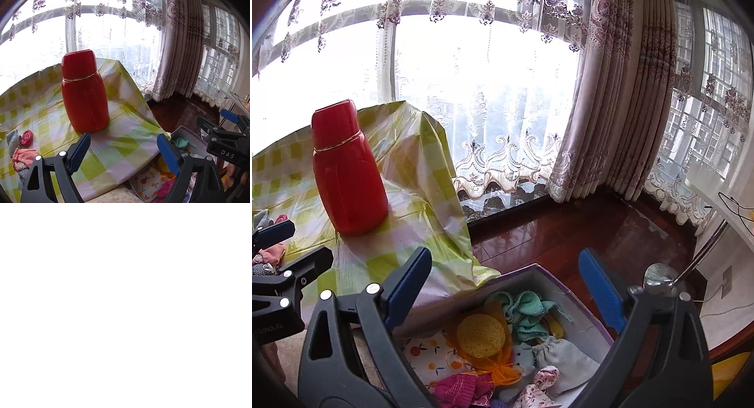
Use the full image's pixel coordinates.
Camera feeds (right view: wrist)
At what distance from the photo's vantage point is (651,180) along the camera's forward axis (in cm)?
139.1

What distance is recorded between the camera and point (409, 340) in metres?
0.228

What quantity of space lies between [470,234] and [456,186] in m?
0.303

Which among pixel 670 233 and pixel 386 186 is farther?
pixel 670 233

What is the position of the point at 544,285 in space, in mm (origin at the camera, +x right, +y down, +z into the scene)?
(68, 161, 314)

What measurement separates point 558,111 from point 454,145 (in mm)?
648

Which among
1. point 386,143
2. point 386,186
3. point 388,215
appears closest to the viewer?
point 388,215

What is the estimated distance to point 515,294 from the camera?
1.028ft

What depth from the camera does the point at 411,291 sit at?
8.2 centimetres

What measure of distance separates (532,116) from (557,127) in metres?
0.226

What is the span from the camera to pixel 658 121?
101.6 centimetres

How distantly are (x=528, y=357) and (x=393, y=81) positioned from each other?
0.887 metres

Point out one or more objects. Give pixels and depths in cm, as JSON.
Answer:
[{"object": "open box", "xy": [569, 301], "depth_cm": 27.7}]

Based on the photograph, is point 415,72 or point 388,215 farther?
point 415,72

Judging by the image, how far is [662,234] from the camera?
1.307 meters

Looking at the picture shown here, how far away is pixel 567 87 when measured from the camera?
97.5cm

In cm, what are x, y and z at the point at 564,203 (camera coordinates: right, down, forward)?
(46.3, 6.5, 147.6)

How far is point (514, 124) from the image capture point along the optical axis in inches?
38.53
